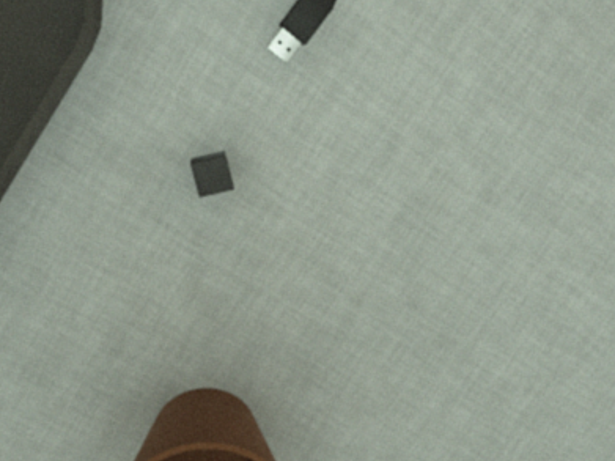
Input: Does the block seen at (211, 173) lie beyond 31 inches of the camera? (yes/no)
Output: No
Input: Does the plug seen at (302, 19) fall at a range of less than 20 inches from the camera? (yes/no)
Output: Yes
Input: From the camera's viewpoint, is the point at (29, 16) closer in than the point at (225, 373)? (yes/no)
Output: Yes
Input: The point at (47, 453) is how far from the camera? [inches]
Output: 14.9
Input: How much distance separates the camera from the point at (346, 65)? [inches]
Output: 13.9
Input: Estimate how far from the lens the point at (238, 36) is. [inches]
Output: 13.5
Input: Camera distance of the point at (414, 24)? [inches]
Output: 13.9
